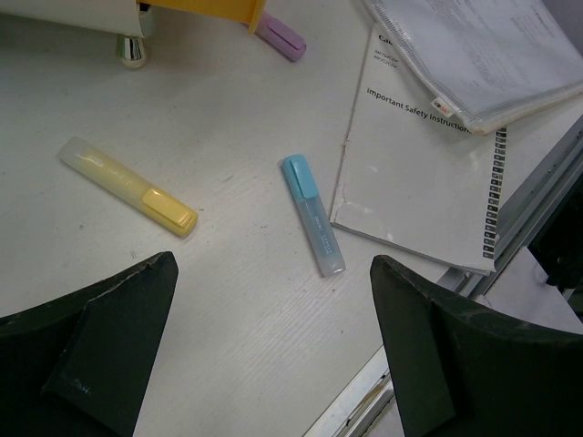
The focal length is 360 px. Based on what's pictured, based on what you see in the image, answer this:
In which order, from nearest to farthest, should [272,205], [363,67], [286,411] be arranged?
[286,411] < [272,205] < [363,67]

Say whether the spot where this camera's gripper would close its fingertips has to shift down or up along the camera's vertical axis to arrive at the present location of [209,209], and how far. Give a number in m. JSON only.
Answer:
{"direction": "up", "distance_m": 0.027}

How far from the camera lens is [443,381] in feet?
0.269

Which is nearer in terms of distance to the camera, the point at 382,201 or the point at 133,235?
the point at 133,235

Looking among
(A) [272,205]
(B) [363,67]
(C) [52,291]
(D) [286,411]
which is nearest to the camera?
(C) [52,291]

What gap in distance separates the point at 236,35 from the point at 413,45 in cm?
19.9

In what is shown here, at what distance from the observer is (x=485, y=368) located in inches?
2.55

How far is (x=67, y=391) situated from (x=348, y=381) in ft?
0.906

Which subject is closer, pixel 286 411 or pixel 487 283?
pixel 286 411

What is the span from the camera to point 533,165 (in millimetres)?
452

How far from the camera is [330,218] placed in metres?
0.341

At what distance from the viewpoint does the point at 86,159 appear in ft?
0.923

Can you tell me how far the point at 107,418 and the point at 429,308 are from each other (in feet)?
0.295

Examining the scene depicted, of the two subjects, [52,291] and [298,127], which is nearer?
[52,291]

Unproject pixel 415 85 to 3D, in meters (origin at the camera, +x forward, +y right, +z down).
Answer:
(0.411, 0.152, -0.159)

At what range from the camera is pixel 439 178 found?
0.385 metres

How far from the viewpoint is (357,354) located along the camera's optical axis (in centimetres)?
32.1

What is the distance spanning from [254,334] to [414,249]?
0.583 feet

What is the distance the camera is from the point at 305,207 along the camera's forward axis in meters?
0.327

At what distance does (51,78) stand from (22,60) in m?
0.026

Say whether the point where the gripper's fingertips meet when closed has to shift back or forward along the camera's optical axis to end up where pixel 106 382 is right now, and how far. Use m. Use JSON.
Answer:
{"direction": "back", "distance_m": 0.055}

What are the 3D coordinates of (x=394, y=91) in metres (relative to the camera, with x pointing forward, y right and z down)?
(0.401, 0.124, -0.147)

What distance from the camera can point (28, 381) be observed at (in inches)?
2.61

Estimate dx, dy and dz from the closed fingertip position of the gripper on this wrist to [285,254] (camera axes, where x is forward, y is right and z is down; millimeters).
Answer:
(174, 6, 12)

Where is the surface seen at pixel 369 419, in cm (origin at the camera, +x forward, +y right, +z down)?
(31.1, 7.4, 17.3)

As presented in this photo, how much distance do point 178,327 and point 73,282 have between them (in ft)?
0.280

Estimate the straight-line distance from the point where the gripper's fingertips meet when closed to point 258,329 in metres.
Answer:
0.169
